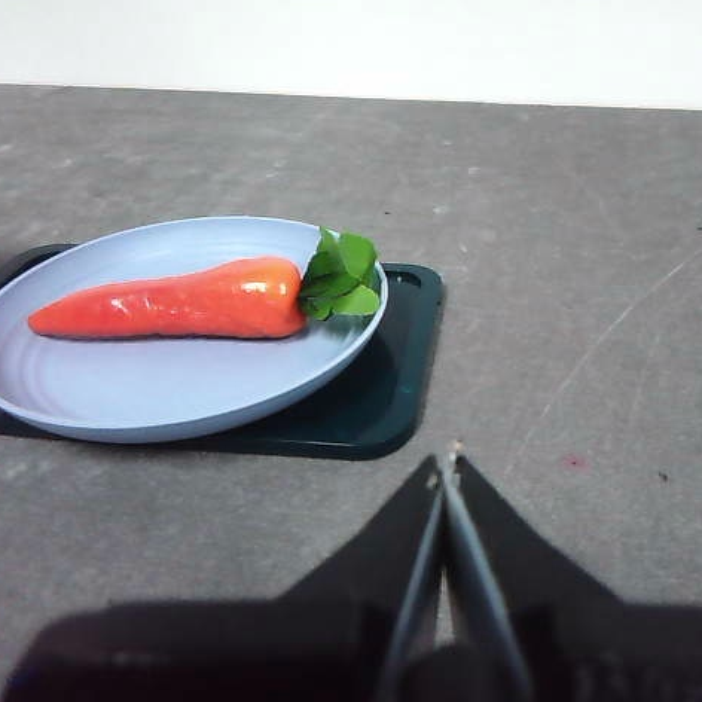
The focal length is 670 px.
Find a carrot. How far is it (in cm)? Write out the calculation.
Location: (173, 301)
Opposite edges: (83, 338), (374, 265)
Span in the image = √((374 − 83)² + (338 − 265)²) = 300 px
Actual span ≈ 15.3 cm
Depth = focal length × actual span / span in the image = 670 × 15.3 / 300 = 34.2 cm
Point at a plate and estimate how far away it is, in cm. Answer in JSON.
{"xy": [152, 391], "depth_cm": 31.9}
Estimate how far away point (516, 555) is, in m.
0.089
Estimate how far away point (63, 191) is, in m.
0.531
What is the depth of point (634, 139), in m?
0.635
